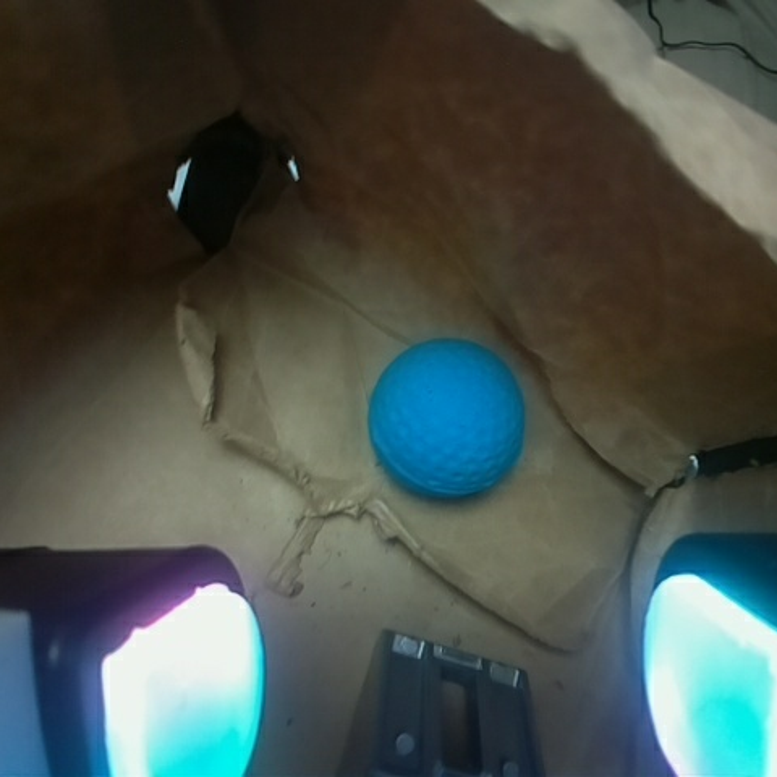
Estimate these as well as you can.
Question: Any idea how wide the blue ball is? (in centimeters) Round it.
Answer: 4 centimetres

